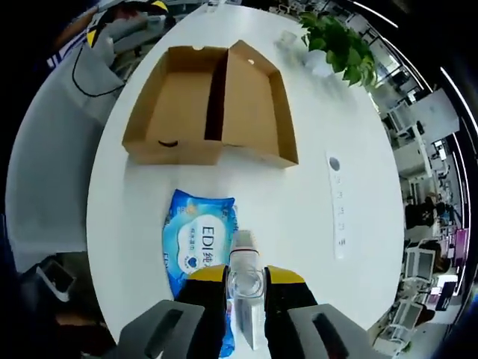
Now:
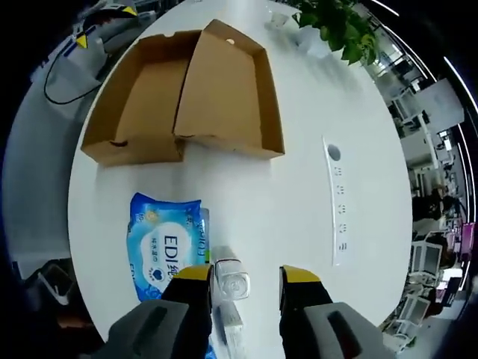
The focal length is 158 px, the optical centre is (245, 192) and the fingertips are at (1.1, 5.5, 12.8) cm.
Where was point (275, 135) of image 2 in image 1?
[290, 148]
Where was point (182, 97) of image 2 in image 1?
[223, 112]
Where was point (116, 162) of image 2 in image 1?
[152, 161]
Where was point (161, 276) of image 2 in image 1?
[196, 263]
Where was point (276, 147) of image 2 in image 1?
[291, 158]
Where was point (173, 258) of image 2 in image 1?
[209, 246]
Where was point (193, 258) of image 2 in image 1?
[226, 246]
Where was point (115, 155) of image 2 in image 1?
[153, 154]
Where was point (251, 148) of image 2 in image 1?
[273, 158]
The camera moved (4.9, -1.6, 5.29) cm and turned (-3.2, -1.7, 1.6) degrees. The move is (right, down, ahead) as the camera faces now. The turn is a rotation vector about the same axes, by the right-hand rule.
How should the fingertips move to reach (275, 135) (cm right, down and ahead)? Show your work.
Match in image 1: (290, 148)
Lens distortion: small
With the camera's turn undone = (290, 148) rotated by (3.2, 1.7, -1.6) degrees = (295, 137)
Shift in x = 295 - 275 = 20 px
Pixels from centre = 295 - 245 = 50 px
Depth = (focal length × move right - pixels from centre × move ahead) / shift = (158 × 4.9 - 50 × 5.29) / 20 = (774.2 - 264.5) / 20 = 509.7 / 20 = 25.5 cm
Right of the camera ≈ 5.0 cm
Down from the camera ≈ -9.6 cm
From the fingertips = (right, down, depth) - fingertips = (5.0, -9.6, 25.5) - (1.1, 5.5, 12.8) = (3.9, -15.1, 12.7) cm
Between the fingers? no
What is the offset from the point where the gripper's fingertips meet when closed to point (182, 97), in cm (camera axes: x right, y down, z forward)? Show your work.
Match in image 1: (223, 112)
Lens distortion: too large to triangulate
Estimated depth ≈ 16.0 cm
Right of the camera ≈ -7.9 cm
Down from the camera ≈ -11.8 cm
From the fingertips = (right, down, depth) - fingertips = (-7.9, -11.8, 16.0) - (1.1, 5.5, 12.8) = (-9.0, -17.3, 3.2) cm
Between the fingers? no
